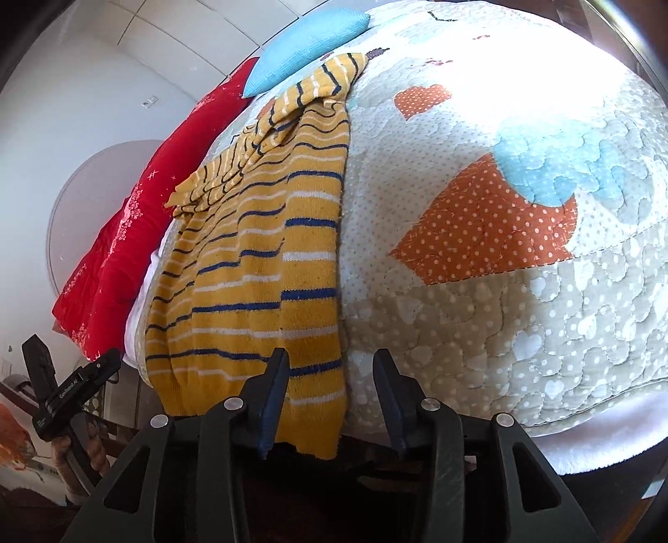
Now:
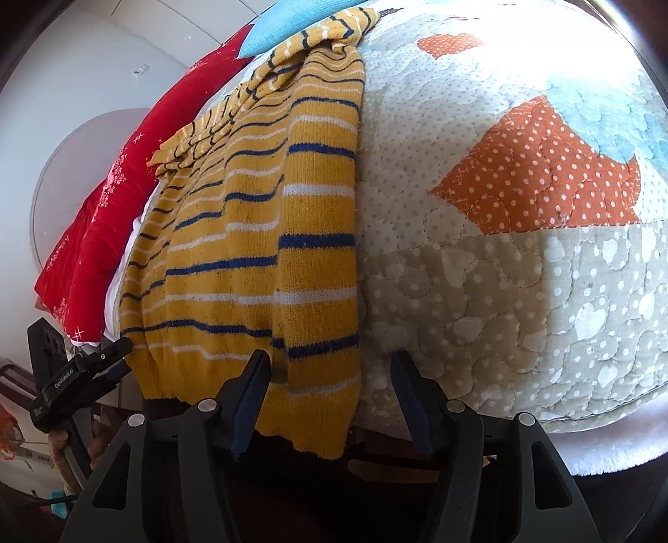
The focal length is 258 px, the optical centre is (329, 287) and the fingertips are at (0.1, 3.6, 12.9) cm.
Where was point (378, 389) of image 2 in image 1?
[361, 403]
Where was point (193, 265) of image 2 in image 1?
[216, 304]
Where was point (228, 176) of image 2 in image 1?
[242, 233]
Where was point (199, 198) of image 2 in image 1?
[217, 247]
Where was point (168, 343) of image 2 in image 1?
[193, 368]
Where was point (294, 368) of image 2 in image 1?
[293, 384]
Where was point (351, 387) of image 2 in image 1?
[338, 399]
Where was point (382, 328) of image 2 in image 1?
[359, 355]
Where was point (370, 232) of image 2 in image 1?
[347, 285]
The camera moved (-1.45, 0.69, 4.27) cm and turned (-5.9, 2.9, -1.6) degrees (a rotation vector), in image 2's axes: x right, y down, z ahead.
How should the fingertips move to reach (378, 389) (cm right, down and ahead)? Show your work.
Match in image 1: (361, 403)
Lens distortion: small
Corrected for the turn = (361, 403) rotated by (5.9, -2.9, 1.6) degrees = (344, 373)
Parallax in x = 344 − 378 = -34 px
Pixels from centre = 344 − 329 = 15 px
Depth = (focal length × move right − pixels from centre × move ahead) ÷ parallax = (258 × (-1.45) − 15 × 4.27) ÷ (-34) = (-374.1 − 64.05) ÷ (-34) = -438.15 ÷ (-34) = 12.9 cm
Right of the camera ≈ 2.6 cm
Down from the camera ≈ 5.4 cm
Offset = (right, down, depth) − fingertips = (2.6, 5.4, 12.9) − (0.1, 3.6, 12.9) = (2.5, 1.8, 0.0) cm
Between the fingers? maybe
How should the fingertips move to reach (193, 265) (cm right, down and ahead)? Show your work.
Match in image 1: (216, 304)
Lens distortion: too large to triangulate
Depth ≈ 16.4 cm
Right of the camera ≈ -9.7 cm
Down from the camera ≈ -1.6 cm
Offset = (right, down, depth) − fingertips = (-9.7, -1.6, 16.4) − (0.1, 3.6, 12.9) = (-9.8, -5.2, 3.5) cm
Between the fingers? no
